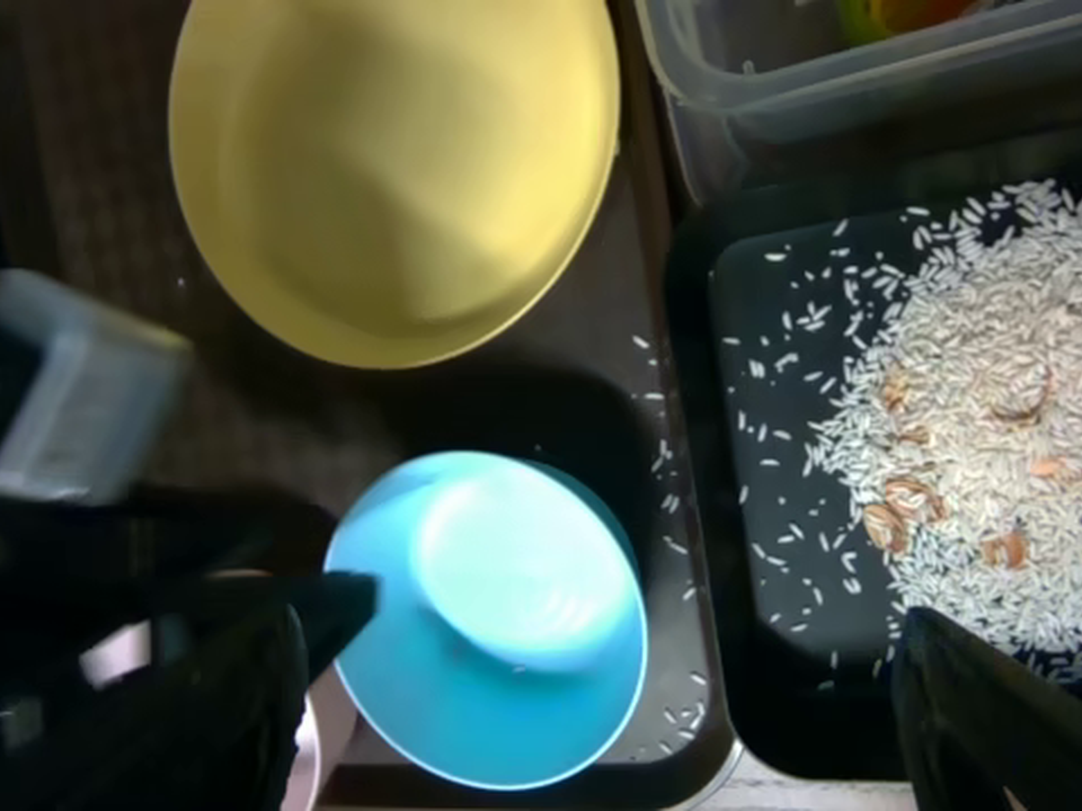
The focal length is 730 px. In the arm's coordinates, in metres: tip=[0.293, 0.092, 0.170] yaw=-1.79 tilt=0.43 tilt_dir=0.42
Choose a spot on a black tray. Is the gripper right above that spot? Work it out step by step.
Black tray: at (810, 710)
Going straight down, the gripper lands at: (724, 459)
Gap right in the image: about 0.033 m
Gap up in the image: about -0.090 m
Image right, in the arm's axes = (cos(yaw), sin(yaw)) = (cos(-1.79), sin(-1.79)) = (-0.217, -0.976)
Image up, in the arm's axes = (-sin(yaw), cos(yaw)) = (0.976, -0.217)
Move = gap right * image right + gap up * image up = 0.033 * (-0.217, -0.976) + (-0.090) * (0.976, -0.217) = (-0.095, -0.013) m
New position = tip + move = (0.293, 0.092) + (-0.095, -0.013) = (0.198, 0.079) m
Distance to move = sqrt((-0.095)^2 + (-0.013)^2) = 0.096 m
Lined up (within 0.02 m)? 0.096 >= 0.02, so no
